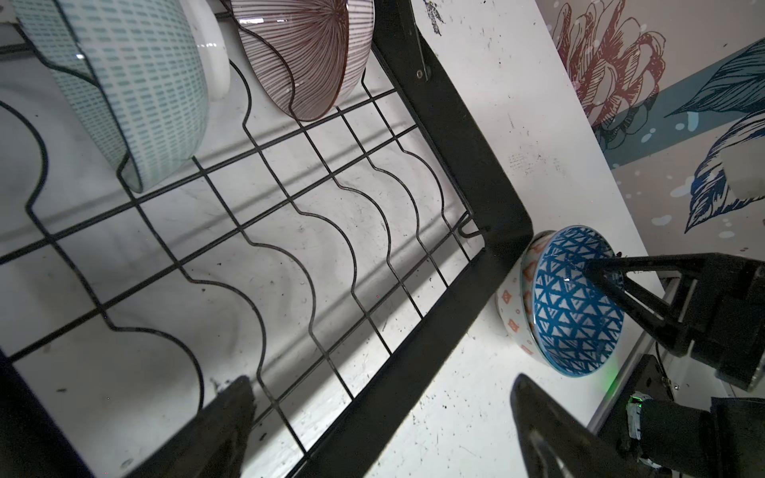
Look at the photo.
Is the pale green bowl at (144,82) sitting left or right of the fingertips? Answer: Left
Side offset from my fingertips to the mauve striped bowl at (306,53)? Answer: Left by 5 centimetres
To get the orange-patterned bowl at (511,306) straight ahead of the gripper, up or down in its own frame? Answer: Down
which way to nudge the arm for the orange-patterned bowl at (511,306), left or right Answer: Right
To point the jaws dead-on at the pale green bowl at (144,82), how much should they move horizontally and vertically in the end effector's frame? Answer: Left by 8 centimetres, up by 9 centimetres
